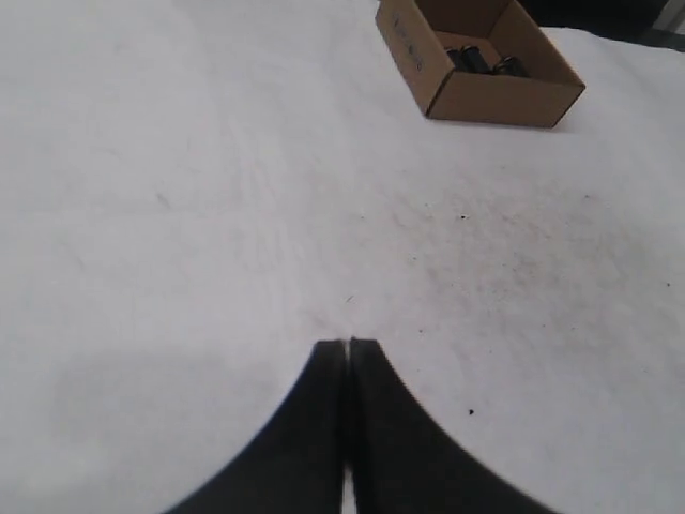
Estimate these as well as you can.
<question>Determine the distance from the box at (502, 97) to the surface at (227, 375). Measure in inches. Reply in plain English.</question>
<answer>It comes to 13.2 in.</answer>
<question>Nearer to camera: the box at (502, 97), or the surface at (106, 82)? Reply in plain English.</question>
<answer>The surface at (106, 82), I think.</answer>
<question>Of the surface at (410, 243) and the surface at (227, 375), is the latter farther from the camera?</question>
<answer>No</answer>
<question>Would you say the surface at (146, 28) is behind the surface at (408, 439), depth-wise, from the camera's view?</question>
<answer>Yes</answer>
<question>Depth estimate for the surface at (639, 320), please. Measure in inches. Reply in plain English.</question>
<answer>Its depth is about 14.5 in.</answer>
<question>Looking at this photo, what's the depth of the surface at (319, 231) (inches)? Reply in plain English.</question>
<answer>About 12.8 in.</answer>
